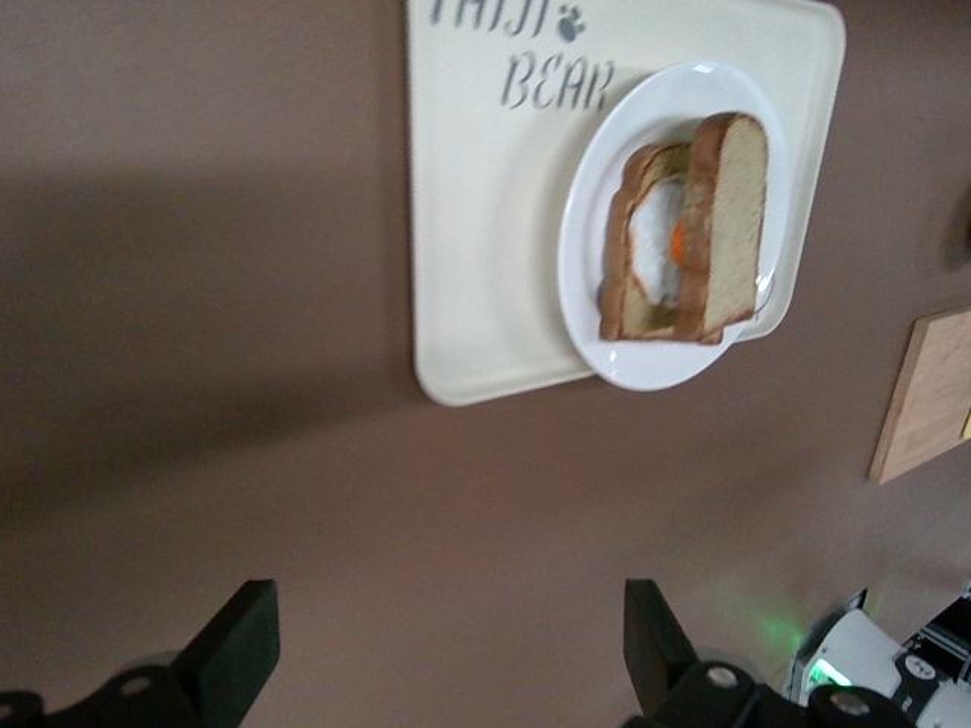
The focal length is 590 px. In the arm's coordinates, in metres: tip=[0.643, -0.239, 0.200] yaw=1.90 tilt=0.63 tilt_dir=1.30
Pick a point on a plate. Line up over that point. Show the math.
Plate: at (665, 106)
Where the gripper would land: (281, 357)
Offset right in the image ≈ 0.272 m
Offset up in the image ≈ 0.122 m
Image right, in the arm's axes = (cos(yaw), sin(yaw)) = (cos(1.90), sin(1.90)) = (-0.323, 0.946)
Image up, in the arm's axes = (-sin(yaw), cos(yaw)) = (-0.946, -0.323)
Move = offset right * image right + offset up * image up = 0.272 * (-0.323, 0.946) + 0.122 * (-0.946, -0.323) = (-0.203, 0.218) m
Goal = tip + move = (0.643, -0.239) + (-0.203, 0.218) = (0.440, -0.021) m
Length of the move = sqrt((-0.203)^2 + 0.218^2) = 0.298 m
Lined up already (within 0.02 m)? 0.298 >= 0.02, so no
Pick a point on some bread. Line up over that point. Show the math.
Bread: at (719, 167)
Where the gripper would land: (281, 357)
Offset right in the image ≈ 0.252 m
Offset up in the image ≈ 0.089 m
Image right, in the arm's axes = (cos(yaw), sin(yaw)) = (cos(1.90), sin(1.90)) = (-0.323, 0.946)
Image up, in the arm's axes = (-sin(yaw), cos(yaw)) = (-0.946, -0.323)
Move = offset right * image right + offset up * image up = 0.252 * (-0.323, 0.946) + 0.089 * (-0.946, -0.323) = (-0.166, 0.210) m
Goal = tip + move = (0.643, -0.239) + (-0.166, 0.210) = (0.477, -0.029) m
Length of the move = sqrt((-0.166)^2 + 0.210^2) = 0.268 m
Lined up already (within 0.02 m)? 0.268 >= 0.02, so no
